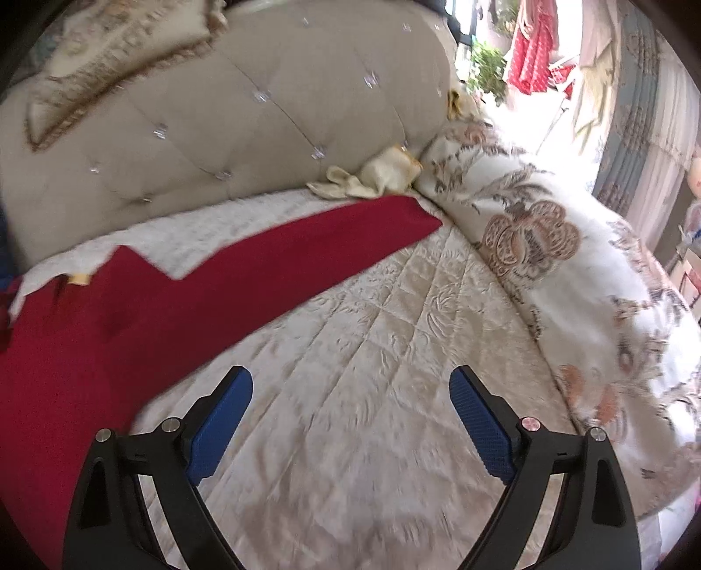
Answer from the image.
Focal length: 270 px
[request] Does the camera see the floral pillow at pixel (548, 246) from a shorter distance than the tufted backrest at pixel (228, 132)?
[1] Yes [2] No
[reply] 1
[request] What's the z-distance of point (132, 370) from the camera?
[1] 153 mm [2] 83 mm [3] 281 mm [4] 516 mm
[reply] 1
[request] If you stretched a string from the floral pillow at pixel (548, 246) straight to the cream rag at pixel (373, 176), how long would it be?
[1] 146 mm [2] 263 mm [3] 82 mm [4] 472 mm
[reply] 2
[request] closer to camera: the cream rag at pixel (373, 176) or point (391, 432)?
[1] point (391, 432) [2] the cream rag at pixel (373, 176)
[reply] 1
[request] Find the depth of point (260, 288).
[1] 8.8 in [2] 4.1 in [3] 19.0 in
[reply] 1
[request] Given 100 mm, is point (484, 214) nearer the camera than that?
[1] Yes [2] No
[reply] 2
